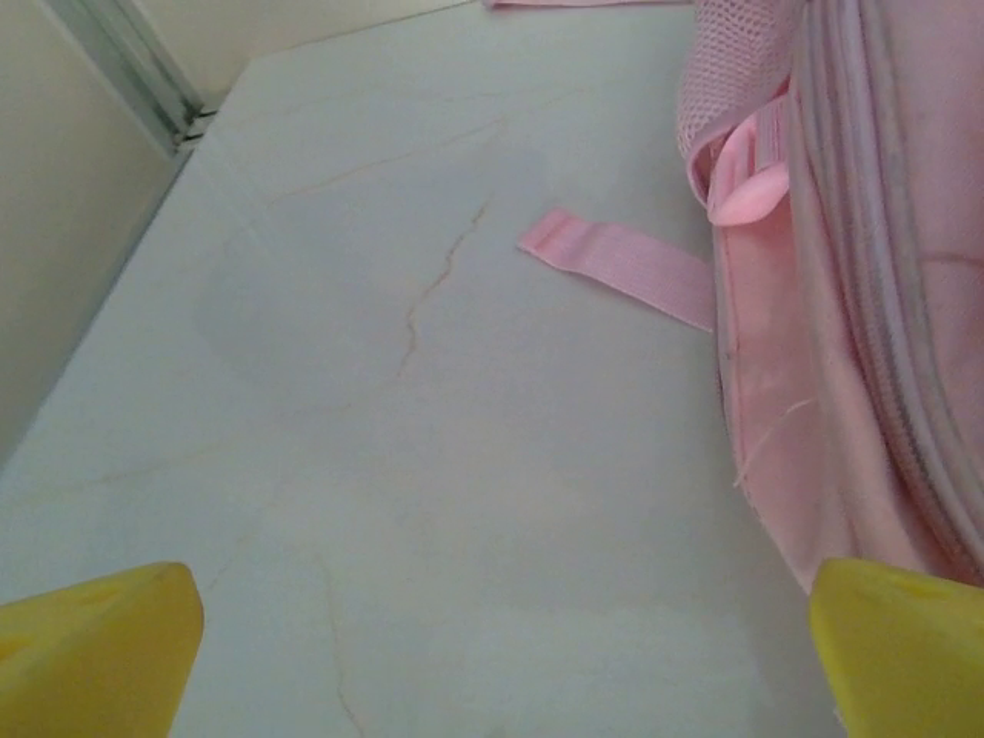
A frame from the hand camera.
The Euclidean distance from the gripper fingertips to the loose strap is 16.6 cm.
